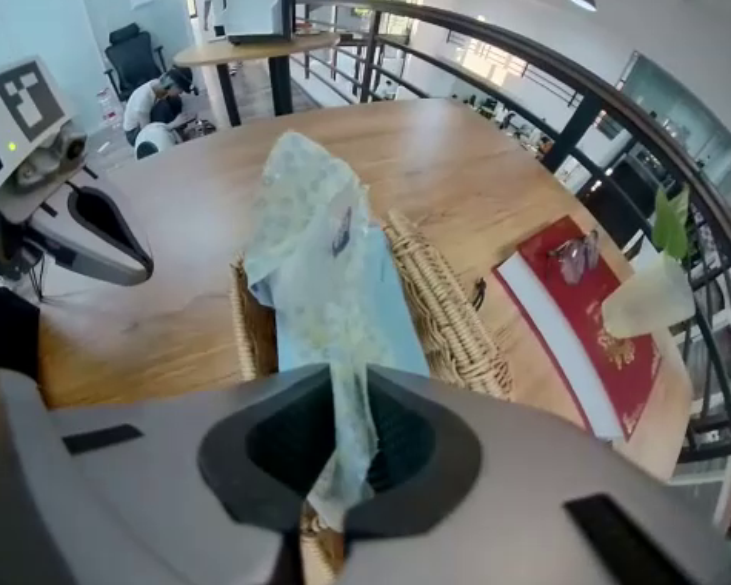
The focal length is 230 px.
Find the distance between the basket at pixel 450,308 and pixel 528,404.
A: 182 millimeters
B: 275 millimeters
A
Say the depth of pixel 186,342.
A: 285 millimeters
B: 201 millimeters
B
Who is nearer to the camera, pixel 447,223 or pixel 208,113?
A: pixel 447,223
B: pixel 208,113
A
From where the camera is, is the basket at pixel 450,308 the more distant one compared to pixel 328,94?
A: No
B: Yes
A
Am I right that pixel 442,225 is closer to the camera than pixel 528,404, or not?
A: Yes
B: No
B
What's the range from the camera to pixel 259,179?
A: 297 millimeters
B: 139 millimeters
C: 634 millimeters
A
